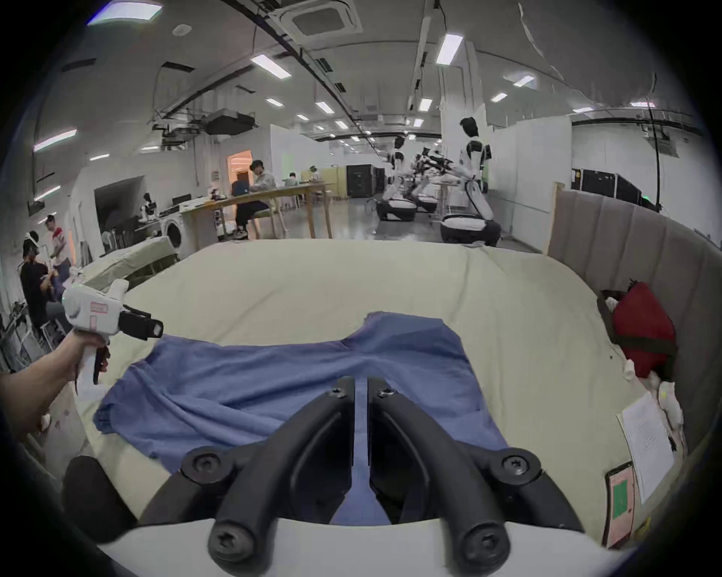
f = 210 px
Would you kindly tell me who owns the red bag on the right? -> I'm sorry, but I can't tell who owns the red bag from a photo.
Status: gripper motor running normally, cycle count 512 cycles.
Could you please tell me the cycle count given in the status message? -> The cycle count is 512 cycles.
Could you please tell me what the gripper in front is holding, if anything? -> Nothing that can be seen
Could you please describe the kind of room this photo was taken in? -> A large indoor workspace or lab
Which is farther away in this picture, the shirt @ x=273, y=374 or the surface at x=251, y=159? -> The surface at x=251, y=159.
